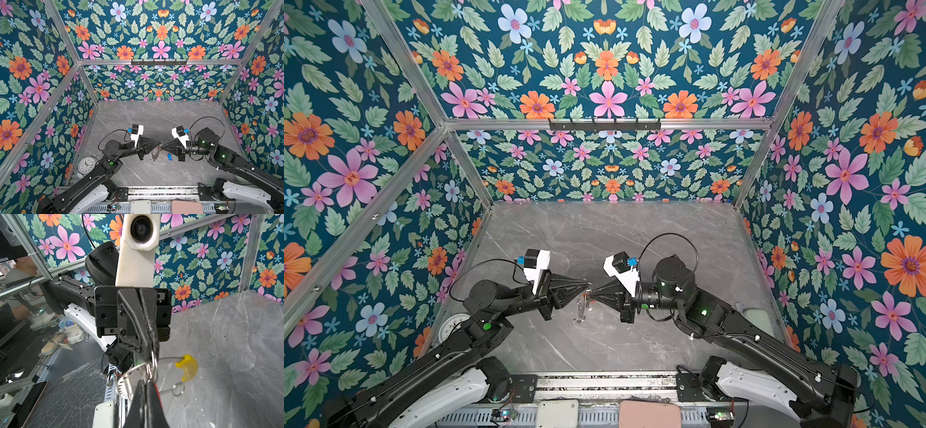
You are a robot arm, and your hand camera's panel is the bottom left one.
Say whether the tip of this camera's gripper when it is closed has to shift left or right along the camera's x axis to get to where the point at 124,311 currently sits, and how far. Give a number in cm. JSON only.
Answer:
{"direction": "left", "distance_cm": 2.1}

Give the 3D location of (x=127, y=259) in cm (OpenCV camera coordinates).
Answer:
(-1.7, -6.8, 14.0)

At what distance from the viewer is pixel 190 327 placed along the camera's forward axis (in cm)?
58.9

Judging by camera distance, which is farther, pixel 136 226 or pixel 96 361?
pixel 96 361

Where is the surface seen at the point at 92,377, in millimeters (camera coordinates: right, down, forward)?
(-211, 226, 529)

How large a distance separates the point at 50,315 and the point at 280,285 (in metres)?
1.559

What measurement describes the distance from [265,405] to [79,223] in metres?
0.854

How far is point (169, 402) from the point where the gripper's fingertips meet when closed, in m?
0.353

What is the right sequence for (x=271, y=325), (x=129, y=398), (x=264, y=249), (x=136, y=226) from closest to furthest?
(x=129, y=398)
(x=136, y=226)
(x=271, y=325)
(x=264, y=249)

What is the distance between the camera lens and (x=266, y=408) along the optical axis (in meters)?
0.305

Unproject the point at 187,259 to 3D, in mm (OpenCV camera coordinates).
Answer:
(245, -309, 628)

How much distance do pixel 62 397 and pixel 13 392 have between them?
0.305 meters

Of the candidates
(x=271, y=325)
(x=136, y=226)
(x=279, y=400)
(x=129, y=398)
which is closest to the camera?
(x=129, y=398)

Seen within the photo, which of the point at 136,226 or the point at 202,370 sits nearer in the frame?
the point at 136,226

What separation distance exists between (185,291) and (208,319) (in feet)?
0.719

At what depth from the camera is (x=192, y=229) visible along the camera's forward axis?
1.832 ft

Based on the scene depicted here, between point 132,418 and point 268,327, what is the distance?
653 mm

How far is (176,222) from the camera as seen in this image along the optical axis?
0.533 metres

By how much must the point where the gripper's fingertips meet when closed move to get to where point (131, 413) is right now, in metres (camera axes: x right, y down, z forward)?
(-0.007, -0.002, -0.030)

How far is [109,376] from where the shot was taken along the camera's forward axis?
500mm

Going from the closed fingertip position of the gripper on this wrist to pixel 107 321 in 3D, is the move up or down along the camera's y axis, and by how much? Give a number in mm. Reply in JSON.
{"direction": "up", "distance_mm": 47}

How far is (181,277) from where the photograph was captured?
676 millimetres

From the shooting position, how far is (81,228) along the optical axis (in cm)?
51.1

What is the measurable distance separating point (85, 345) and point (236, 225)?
98.4cm

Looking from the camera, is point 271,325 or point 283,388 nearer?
point 283,388

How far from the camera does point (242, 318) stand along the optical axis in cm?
53.8

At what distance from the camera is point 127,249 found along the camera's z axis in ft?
0.436
